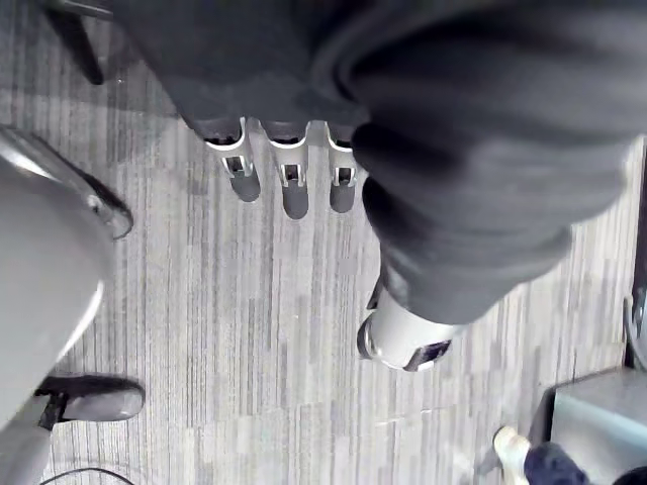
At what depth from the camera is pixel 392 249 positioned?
0.069 meters

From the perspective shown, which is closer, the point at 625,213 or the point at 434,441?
the point at 434,441

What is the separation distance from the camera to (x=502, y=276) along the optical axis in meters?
0.066

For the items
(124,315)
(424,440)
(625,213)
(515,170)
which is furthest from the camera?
(625,213)

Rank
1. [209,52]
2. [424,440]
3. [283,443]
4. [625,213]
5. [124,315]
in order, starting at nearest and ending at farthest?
[209,52]
[124,315]
[283,443]
[424,440]
[625,213]

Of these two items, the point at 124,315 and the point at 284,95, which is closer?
the point at 284,95

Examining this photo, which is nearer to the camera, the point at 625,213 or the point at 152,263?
the point at 152,263

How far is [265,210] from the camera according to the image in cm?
57.6

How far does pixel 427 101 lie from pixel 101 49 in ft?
2.057

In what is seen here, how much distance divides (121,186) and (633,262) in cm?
153.4

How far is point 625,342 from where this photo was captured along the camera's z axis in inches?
43.69

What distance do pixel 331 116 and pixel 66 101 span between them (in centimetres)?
58.0

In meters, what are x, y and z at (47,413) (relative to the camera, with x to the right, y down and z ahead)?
(-0.434, 0.242, 0.461)

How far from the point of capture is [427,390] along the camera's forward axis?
75.0cm

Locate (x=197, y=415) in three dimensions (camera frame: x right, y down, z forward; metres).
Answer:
(-0.251, 0.300, 0.572)

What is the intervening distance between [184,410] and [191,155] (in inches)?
18.05

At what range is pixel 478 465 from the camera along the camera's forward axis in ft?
2.796

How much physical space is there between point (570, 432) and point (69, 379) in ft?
4.290

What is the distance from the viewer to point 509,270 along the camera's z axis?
64 millimetres

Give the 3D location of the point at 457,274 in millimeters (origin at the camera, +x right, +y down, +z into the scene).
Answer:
(27, 4, 66)

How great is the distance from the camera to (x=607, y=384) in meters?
0.989

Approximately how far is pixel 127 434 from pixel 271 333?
0.290 m

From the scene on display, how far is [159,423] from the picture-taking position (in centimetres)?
54.8
